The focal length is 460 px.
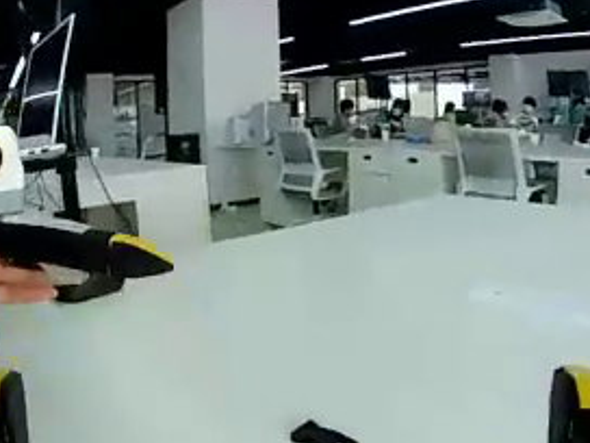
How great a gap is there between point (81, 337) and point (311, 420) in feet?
0.832

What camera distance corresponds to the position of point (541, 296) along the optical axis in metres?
0.442

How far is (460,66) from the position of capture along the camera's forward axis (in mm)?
4554

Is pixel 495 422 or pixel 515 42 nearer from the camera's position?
pixel 495 422

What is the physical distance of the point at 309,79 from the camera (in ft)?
16.760

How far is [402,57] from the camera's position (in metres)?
4.739

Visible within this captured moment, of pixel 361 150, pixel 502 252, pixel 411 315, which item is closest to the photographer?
pixel 411 315

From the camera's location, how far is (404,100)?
4557 millimetres

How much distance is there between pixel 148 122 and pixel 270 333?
5.039 meters

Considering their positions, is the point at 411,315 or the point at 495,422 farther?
the point at 411,315

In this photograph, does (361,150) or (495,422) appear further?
(361,150)

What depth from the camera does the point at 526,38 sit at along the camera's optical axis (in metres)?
4.397

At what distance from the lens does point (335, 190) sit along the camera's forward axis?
320.7 centimetres

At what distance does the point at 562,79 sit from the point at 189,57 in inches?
163.20

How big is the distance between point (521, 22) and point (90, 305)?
5.172 metres

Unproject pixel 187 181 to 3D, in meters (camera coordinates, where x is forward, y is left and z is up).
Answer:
(2.090, 0.505, 0.185)

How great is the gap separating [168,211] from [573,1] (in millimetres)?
5000

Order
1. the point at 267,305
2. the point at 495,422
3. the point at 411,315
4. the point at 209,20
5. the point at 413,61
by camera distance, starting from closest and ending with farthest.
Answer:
the point at 495,422, the point at 411,315, the point at 267,305, the point at 209,20, the point at 413,61

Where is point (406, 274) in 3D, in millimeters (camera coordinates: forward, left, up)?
(560, -140, -69)

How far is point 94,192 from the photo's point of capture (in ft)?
6.063

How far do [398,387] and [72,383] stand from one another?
25.7cm

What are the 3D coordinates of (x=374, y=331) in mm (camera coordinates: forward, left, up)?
(414, -74, -104)

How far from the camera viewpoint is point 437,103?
15.276 feet
